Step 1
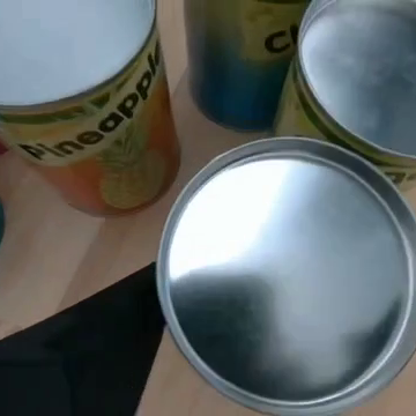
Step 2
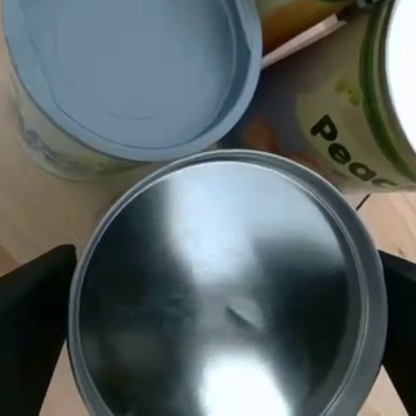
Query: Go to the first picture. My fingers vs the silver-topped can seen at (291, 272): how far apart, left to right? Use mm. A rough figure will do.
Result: left: 3
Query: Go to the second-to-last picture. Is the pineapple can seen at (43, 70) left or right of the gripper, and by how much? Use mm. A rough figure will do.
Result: left: 70
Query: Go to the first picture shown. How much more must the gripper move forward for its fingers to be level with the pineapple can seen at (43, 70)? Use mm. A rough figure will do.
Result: 12
